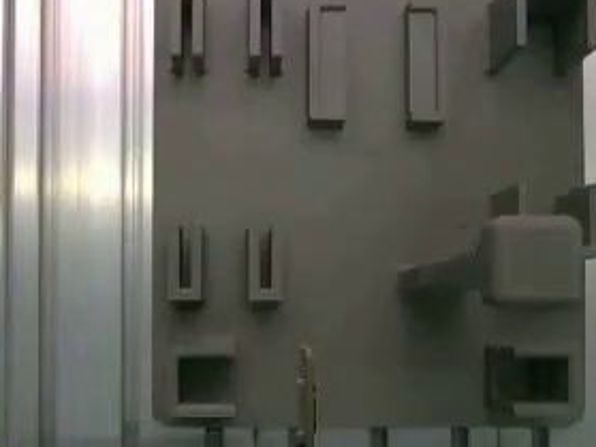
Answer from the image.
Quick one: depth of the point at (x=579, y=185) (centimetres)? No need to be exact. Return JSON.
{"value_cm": 42}
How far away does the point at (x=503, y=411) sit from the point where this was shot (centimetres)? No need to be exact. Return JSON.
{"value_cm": 40}
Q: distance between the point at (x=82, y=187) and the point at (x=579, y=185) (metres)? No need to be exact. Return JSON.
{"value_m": 0.24}
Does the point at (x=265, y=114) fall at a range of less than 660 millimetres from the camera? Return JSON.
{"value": true}
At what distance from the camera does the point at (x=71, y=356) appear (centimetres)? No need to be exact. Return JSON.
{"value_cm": 40}
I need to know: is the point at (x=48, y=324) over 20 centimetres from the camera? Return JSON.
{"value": true}
